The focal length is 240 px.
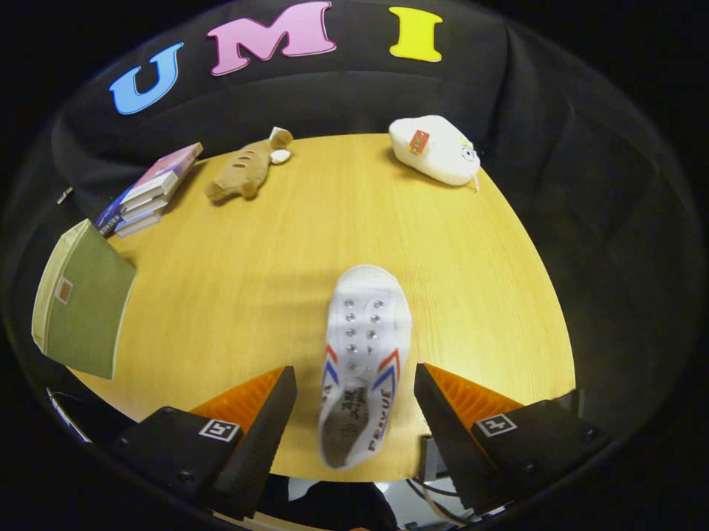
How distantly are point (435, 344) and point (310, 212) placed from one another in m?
0.30

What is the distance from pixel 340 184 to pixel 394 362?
0.38 m

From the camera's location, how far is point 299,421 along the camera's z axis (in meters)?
0.20

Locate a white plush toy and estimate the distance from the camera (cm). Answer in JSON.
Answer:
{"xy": [435, 150], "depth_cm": 35.4}

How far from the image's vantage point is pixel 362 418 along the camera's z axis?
0.515 ft

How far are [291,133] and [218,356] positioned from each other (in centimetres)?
71.3

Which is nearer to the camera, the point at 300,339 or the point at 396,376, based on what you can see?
the point at 396,376

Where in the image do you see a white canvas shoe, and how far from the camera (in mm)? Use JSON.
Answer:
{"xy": [360, 354], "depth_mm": 197}

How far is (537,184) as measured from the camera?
0.57 m

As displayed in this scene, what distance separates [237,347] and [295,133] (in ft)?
2.29

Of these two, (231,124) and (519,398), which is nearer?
(519,398)

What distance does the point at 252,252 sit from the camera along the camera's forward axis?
0.34 m

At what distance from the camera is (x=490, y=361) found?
22.3cm

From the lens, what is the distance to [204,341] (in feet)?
0.84

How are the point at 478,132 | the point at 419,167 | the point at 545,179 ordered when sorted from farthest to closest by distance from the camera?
1. the point at 478,132
2. the point at 545,179
3. the point at 419,167

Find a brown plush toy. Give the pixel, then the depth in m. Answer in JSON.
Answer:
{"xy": [247, 172], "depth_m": 0.413}

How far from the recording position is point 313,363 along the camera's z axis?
0.780 feet

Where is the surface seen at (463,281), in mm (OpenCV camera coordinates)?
(142, 23, 294)

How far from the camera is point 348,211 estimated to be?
1.282 ft

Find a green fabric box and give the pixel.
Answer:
(80, 302)

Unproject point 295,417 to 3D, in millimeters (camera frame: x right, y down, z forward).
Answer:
(-62, 179, 199)

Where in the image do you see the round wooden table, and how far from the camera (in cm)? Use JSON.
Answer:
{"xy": [232, 295], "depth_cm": 29.9}
